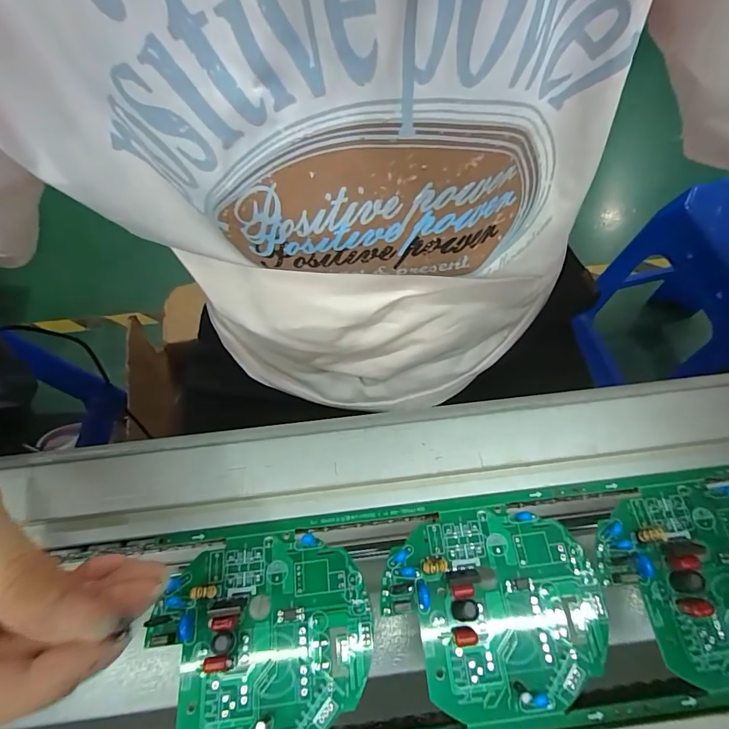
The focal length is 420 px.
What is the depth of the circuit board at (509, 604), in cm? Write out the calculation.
Edges: (382, 614), (607, 614)
Physical size ≈ 10.0 cm
Size in the image = 607 − 382 = 225 px
Depth = focal length × physical size / size in the image = 420 × 10.0 / 225 = 18.7 cm
